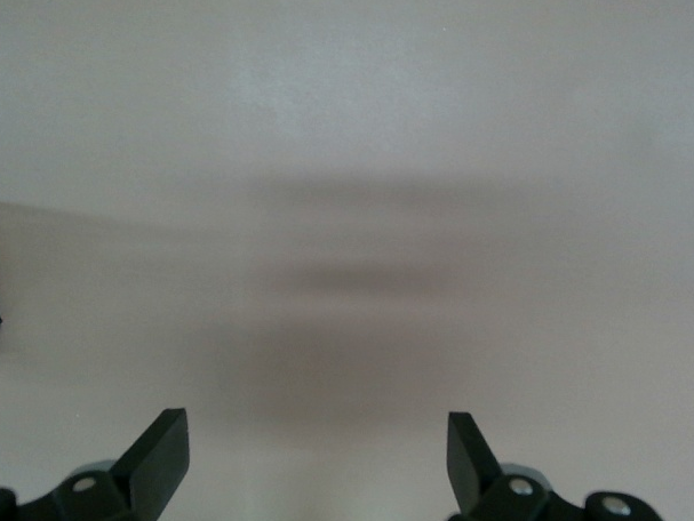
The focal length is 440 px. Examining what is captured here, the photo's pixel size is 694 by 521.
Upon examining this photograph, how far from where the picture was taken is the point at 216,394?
563mm

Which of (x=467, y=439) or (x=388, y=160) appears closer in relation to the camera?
(x=467, y=439)

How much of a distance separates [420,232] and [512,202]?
0.108 meters

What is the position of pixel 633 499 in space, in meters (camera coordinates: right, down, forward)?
(0.064, 0.054, 0.097)

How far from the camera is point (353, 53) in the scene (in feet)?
1.484

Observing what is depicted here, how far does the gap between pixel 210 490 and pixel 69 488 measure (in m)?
0.576

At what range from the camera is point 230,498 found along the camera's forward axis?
609 millimetres

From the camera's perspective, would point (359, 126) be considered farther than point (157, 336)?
No

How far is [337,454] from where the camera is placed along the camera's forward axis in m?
0.588

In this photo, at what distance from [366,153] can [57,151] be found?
0.336 meters

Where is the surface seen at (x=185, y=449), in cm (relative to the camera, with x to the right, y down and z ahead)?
(-5.6, 6.6, 15.3)

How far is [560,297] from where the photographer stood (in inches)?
20.66

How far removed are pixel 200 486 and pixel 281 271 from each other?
0.334 meters

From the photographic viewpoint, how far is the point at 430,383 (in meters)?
0.558

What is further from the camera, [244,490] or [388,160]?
[244,490]

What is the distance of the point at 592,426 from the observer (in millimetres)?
575

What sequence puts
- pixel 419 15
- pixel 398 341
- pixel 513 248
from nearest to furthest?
1. pixel 419 15
2. pixel 513 248
3. pixel 398 341

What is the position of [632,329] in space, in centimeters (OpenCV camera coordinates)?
(35.2, 8.5, 53.6)

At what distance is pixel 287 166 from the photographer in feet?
1.587

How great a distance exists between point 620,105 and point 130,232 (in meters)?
0.555

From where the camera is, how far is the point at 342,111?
0.468 m

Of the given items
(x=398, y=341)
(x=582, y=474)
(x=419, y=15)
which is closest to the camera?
(x=419, y=15)

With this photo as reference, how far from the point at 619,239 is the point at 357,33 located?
372 mm
